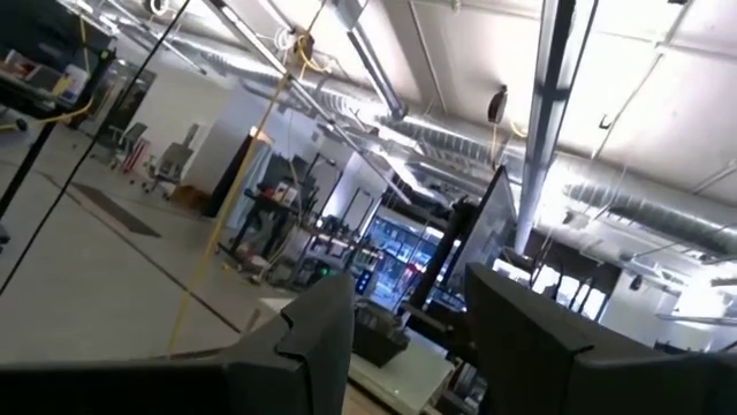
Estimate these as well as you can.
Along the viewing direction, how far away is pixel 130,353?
Approx. 1.949 meters
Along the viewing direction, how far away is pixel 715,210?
Approx. 3.474 meters
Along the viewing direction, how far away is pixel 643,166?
Approx. 3.493 meters
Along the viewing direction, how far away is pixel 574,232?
Approx. 4.965 meters
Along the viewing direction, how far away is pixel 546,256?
Approx. 4.966 meters
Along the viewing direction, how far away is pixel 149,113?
Approx. 5.318 meters
